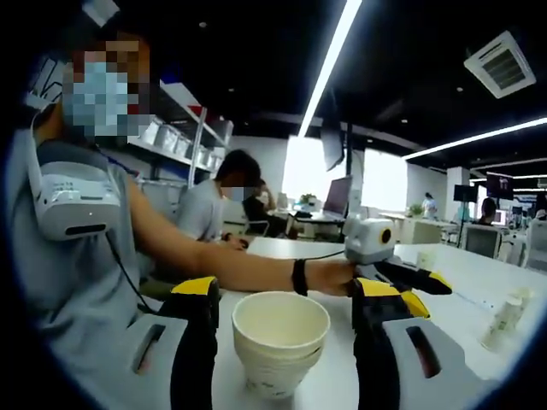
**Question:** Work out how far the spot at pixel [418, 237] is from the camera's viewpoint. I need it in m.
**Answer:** Around 2.857 m.

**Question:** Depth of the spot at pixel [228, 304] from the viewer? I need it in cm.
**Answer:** It's roughly 27.5 cm from the lens.

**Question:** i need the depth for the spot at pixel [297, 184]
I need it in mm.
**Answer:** 4899 mm or so.

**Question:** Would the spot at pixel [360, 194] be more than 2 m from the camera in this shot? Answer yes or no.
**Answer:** yes

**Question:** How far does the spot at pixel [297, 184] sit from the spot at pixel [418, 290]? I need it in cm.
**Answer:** I'd say 462.8 cm.

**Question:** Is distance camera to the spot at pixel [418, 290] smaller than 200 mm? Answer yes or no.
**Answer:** no

